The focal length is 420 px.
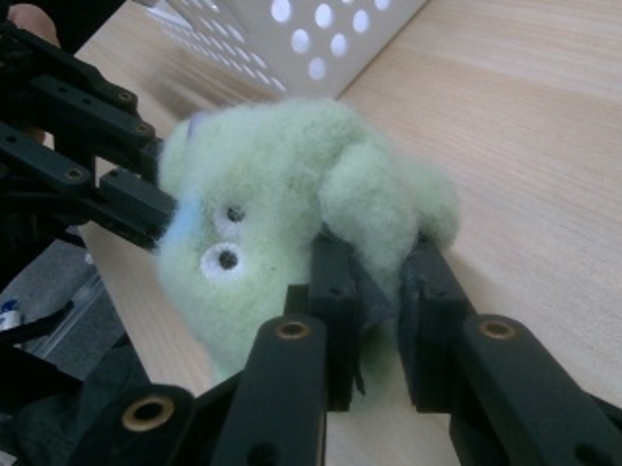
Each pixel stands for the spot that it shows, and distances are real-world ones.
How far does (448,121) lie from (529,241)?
0.063 metres

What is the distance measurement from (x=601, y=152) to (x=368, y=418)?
111 mm

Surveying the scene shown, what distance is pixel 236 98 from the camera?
25.8 cm

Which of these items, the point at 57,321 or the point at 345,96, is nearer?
the point at 345,96

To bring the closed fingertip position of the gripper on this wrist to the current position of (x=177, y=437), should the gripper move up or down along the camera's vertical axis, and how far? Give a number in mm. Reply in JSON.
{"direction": "down", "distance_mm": 18}

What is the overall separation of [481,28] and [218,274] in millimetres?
162

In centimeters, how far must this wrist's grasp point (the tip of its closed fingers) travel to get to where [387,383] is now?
4.2

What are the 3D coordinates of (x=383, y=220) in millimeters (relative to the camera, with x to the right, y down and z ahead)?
(15, -3, 86)

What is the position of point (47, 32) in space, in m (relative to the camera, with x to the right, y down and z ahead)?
(-0.136, -0.105, 0.224)

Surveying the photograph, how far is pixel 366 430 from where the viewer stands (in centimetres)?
12.7

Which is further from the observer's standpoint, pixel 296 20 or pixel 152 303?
pixel 152 303

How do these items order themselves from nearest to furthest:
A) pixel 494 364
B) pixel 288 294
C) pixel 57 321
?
1. pixel 494 364
2. pixel 288 294
3. pixel 57 321

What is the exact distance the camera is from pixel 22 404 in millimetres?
457

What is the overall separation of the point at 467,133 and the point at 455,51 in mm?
49

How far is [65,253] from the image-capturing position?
1.647m

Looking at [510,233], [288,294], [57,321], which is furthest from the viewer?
[57,321]

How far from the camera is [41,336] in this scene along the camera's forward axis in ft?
4.575

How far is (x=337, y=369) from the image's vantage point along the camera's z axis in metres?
0.075

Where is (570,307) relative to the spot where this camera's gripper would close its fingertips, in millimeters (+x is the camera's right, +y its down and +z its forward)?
(58, 14, 2)

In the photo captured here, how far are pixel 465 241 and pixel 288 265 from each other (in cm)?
7.4

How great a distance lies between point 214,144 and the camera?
112 mm

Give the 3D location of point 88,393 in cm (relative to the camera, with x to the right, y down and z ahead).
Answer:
(-16.3, 11.8, 31.6)

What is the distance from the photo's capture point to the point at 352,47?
0.638 ft

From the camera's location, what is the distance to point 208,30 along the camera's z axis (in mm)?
201

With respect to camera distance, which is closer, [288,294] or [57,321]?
[288,294]

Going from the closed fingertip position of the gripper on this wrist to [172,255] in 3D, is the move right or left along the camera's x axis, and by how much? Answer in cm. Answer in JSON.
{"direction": "left", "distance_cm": 5.0}

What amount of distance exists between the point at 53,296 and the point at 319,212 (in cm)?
173.2
